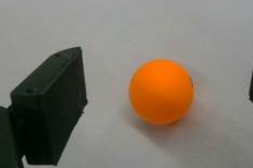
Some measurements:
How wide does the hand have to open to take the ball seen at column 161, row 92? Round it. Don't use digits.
Four centimetres
